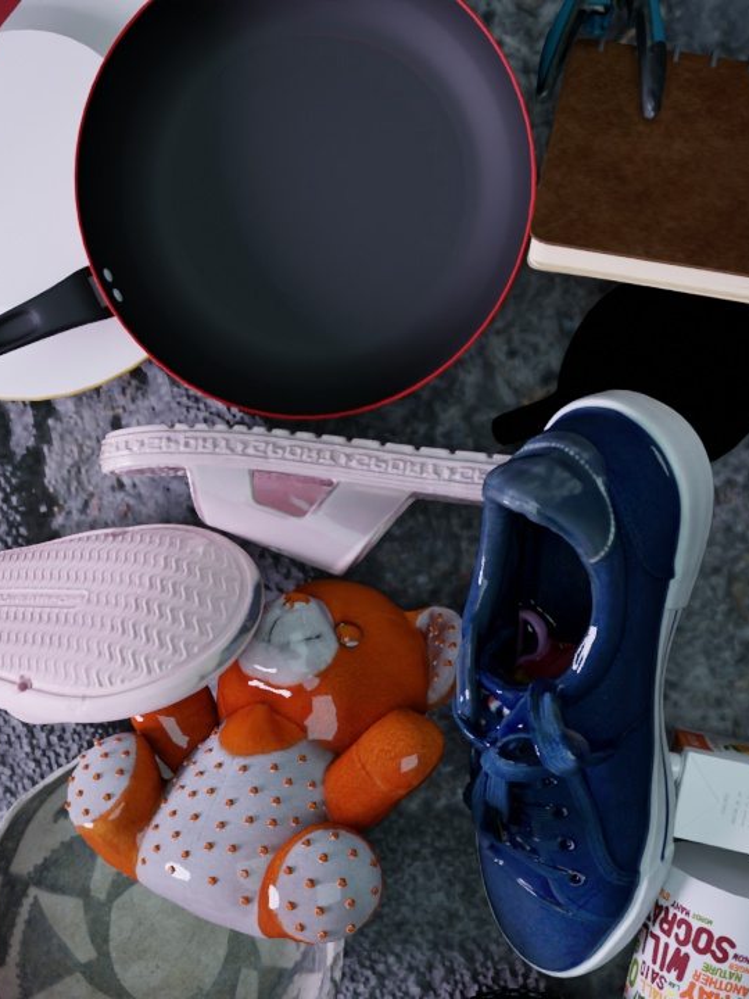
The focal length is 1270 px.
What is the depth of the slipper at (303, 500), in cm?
60.8
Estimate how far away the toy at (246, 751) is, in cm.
57.9
